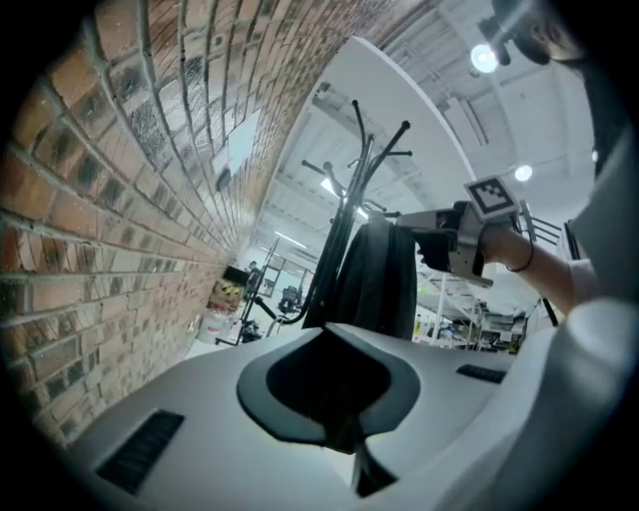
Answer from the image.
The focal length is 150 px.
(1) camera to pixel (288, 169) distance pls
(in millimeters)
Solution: 2478 mm
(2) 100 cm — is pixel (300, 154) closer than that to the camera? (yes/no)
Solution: no
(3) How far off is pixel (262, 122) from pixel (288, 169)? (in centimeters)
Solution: 212.1 cm
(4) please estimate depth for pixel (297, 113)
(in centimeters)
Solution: 101.3 cm
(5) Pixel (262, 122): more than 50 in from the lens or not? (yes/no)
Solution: no
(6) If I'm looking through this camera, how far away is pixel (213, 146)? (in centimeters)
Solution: 35.6 cm
